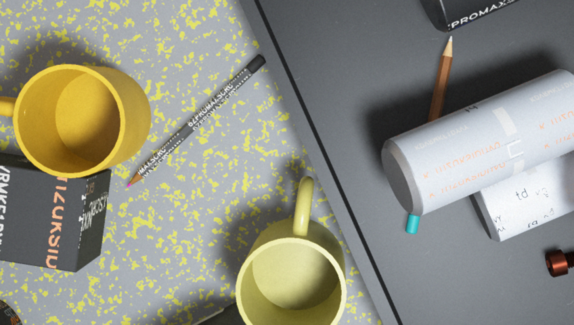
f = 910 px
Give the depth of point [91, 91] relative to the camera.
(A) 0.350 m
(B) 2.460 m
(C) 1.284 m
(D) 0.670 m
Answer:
(D) 0.670 m
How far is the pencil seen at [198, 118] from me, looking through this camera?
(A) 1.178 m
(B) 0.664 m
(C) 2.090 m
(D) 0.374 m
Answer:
(B) 0.664 m
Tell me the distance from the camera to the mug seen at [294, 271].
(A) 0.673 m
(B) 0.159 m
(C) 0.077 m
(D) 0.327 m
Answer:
(A) 0.673 m
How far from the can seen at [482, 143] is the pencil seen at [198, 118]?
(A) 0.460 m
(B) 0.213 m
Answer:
(B) 0.213 m
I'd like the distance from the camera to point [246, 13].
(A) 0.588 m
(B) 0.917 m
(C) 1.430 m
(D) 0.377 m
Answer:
(A) 0.588 m
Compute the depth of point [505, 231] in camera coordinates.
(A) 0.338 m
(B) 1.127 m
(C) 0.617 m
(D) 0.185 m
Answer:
(C) 0.617 m
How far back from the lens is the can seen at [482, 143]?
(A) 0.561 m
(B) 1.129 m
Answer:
(A) 0.561 m
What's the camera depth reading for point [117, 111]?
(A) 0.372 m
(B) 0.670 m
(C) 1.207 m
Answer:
(B) 0.670 m
